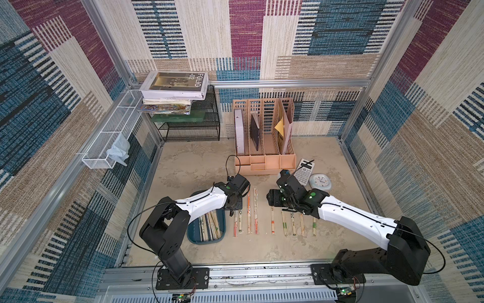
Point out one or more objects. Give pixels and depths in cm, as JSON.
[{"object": "stack of colourful magazines", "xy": [152, 106], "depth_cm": 83.9}, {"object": "crumpled pale blue cloth", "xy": [119, 151], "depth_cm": 67.6}, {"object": "white folio book", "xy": [187, 85], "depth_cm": 84.7}, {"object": "yellow paper folder", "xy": [279, 127], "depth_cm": 91.8}, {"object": "green folder on rack", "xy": [195, 116], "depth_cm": 103.6}, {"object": "white binder in organizer", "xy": [238, 120], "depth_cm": 103.9}]
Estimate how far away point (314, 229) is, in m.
0.870
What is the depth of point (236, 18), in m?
0.754
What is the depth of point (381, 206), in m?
0.949
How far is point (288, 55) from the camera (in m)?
0.875
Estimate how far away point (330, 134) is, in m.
1.276
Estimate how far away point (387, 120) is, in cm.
88.1
